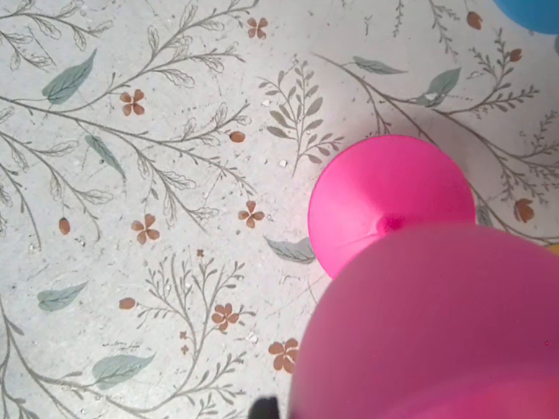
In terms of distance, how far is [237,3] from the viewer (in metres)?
0.25

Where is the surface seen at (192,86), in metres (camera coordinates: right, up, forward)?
(-0.046, 0.062, 0.253)

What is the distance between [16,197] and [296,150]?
0.15 metres

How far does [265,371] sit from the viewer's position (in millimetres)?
255

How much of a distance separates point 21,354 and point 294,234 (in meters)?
0.15

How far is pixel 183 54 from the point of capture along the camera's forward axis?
25.3 cm

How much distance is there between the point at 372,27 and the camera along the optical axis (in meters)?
0.25

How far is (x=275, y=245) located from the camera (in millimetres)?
254

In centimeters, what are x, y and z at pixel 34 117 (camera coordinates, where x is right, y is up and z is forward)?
(-12.9, 4.7, 25.4)

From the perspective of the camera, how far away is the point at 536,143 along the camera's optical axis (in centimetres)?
25.0

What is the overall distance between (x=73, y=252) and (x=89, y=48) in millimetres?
100

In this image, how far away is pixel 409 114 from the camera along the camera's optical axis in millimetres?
251

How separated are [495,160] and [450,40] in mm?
64

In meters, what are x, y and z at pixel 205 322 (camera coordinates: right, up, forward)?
(-0.037, -0.052, 0.255)

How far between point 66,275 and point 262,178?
0.11m

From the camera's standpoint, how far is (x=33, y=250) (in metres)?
0.26

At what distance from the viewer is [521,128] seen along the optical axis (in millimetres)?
250

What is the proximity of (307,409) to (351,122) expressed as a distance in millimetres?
186
